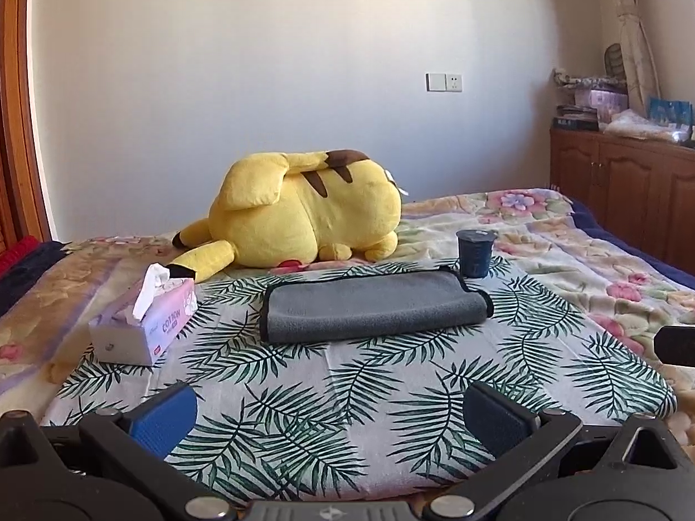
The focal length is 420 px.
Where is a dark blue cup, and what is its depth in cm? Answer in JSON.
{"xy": [475, 252], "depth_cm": 62.8}
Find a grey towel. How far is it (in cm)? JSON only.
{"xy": [374, 303], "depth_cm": 54.1}
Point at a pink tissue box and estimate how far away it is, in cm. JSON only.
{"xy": [145, 322], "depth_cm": 43.9}
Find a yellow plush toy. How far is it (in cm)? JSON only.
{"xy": [301, 213], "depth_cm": 77.7}
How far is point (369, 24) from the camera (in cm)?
151.8
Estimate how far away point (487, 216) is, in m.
1.031
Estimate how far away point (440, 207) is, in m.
1.080
